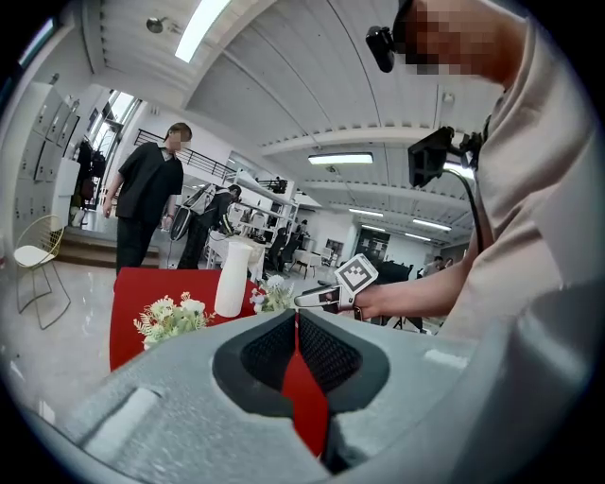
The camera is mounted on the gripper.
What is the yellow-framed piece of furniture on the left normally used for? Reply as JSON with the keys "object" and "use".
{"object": "chair", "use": "sitting"}
What's the depth to the vase at x=229, y=277?
Close to 0.41 m.
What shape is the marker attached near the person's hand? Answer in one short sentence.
The marker is square.
checking depth order, the surface at x=270, y=117 or the surface at x=337, y=145 nearer the camera?
The surface at x=270, y=117 is nearer the lens.
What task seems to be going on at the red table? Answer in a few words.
Arranging flowers
Determine the distance from the vase at x=229, y=277 to the surface at x=353, y=194.
4.57 m or so.
Looking at this photo, is the surface at x=233, y=253 or the surface at x=353, y=194 farther from where the picture was taken?
The surface at x=353, y=194 is further.
